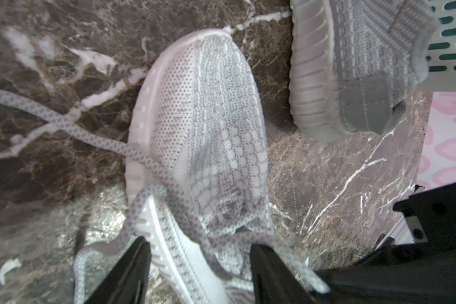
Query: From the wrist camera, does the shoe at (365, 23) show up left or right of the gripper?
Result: right
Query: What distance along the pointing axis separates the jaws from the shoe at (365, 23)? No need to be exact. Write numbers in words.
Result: three inches
